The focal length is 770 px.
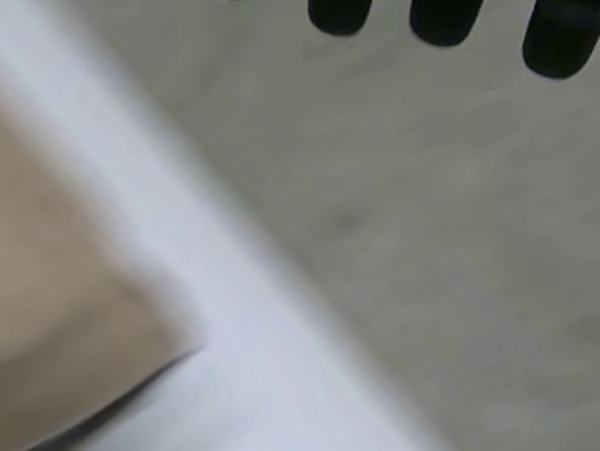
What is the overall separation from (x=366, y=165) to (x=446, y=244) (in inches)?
3.47

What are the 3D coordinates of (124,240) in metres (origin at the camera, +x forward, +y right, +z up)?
(0.496, -0.116, -0.010)

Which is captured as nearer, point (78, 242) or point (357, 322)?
point (78, 242)

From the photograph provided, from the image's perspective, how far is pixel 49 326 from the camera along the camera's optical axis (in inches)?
14.97

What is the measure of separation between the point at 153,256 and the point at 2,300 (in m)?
0.15

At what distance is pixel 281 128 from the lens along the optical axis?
25.27 inches

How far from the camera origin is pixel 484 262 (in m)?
0.61

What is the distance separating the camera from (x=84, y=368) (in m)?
0.38

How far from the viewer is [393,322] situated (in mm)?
639

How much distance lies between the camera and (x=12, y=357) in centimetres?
34.6

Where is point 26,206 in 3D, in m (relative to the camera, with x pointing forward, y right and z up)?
(0.442, -0.163, 0.012)

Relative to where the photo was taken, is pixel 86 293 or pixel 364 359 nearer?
pixel 86 293

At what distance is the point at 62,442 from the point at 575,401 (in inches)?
16.52

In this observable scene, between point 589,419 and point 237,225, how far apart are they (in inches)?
12.54

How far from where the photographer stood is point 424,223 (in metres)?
0.62

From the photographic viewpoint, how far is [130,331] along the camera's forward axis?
1.409 ft

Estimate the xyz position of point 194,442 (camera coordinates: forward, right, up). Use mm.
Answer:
(403, -57, -118)

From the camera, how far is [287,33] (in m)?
0.63

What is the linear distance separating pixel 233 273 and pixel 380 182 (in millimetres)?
139

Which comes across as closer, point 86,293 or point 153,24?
point 86,293

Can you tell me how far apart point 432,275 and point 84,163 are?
0.28 meters
